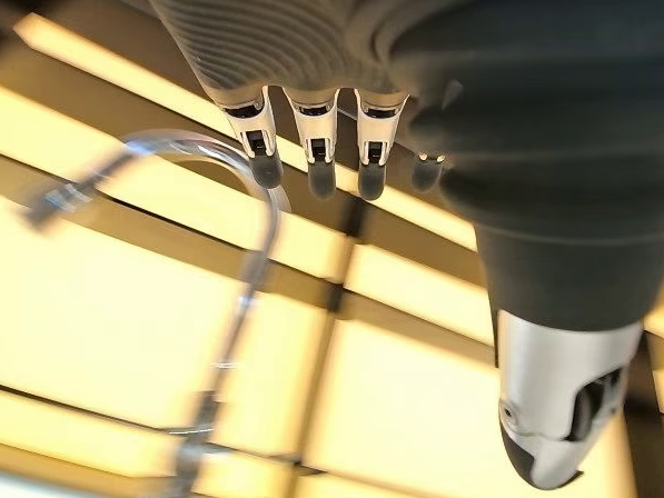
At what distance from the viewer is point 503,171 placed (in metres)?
0.058

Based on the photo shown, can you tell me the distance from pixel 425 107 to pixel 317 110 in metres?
0.114

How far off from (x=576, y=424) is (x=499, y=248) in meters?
0.066

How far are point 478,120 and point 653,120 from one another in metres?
0.022

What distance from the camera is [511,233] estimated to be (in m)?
0.066

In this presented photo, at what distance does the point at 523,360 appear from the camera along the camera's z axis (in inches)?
3.62

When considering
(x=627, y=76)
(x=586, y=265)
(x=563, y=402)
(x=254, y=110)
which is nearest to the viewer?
(x=627, y=76)

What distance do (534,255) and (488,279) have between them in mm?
20

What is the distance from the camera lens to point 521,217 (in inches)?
2.39

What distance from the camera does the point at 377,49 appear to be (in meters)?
0.065

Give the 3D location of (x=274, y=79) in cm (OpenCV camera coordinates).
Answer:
(-1.4, -4.2, 8.9)

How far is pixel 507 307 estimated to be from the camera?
0.277ft

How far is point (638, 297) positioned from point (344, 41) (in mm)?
81

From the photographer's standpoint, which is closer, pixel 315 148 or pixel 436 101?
pixel 436 101

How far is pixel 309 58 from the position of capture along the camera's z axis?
77 mm

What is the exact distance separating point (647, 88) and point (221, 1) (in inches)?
2.85

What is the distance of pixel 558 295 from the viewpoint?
0.244 feet

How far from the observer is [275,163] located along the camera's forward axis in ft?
0.587

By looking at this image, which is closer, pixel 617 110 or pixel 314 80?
pixel 617 110

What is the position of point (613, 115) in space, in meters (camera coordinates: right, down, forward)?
(0.039, -0.018, 0.048)

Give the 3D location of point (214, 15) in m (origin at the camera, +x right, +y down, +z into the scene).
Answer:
(-0.024, -0.047, 0.073)

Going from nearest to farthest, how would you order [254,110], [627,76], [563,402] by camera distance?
[627,76] → [563,402] → [254,110]

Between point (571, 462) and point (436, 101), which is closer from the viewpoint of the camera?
point (436, 101)
